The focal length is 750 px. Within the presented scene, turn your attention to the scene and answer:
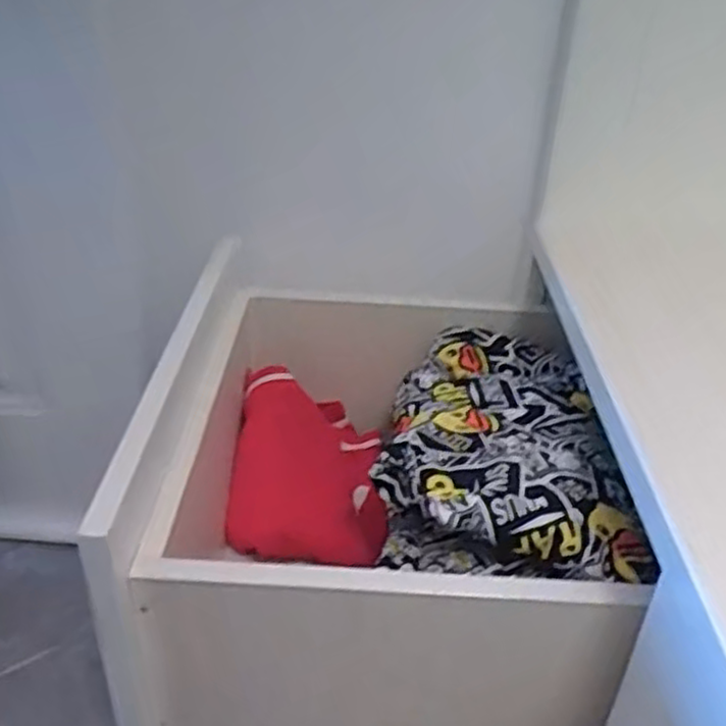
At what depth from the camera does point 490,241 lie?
1163mm

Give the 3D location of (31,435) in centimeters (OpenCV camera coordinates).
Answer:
(-43.0, 9.4, 96.9)

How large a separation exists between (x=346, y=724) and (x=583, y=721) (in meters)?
0.188

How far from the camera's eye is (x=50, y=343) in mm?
932

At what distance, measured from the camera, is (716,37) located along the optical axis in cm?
77.4

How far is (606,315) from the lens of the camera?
2.913 ft

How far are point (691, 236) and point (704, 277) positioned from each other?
5.2 cm

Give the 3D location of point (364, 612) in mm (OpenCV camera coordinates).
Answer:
(1, 179, 536)

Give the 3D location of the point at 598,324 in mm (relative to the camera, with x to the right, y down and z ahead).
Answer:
(281, -46, 893)

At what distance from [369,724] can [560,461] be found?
0.877 feet

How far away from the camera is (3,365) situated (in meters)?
0.920

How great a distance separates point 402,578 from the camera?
529mm

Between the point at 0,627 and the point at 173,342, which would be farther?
the point at 0,627

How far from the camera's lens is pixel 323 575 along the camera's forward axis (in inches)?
20.93

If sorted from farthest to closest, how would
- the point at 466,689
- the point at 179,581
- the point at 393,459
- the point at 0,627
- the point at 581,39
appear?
the point at 0,627
the point at 581,39
the point at 393,459
the point at 466,689
the point at 179,581

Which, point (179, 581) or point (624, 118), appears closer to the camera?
point (179, 581)

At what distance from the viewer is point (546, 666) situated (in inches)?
22.23

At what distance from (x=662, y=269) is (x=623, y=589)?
18.32 inches

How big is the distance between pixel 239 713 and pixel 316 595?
0.151 meters

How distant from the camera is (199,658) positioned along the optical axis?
569 millimetres

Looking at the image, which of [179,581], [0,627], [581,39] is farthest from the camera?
[0,627]

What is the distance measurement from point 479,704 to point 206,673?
215mm

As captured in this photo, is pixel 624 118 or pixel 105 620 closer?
pixel 105 620
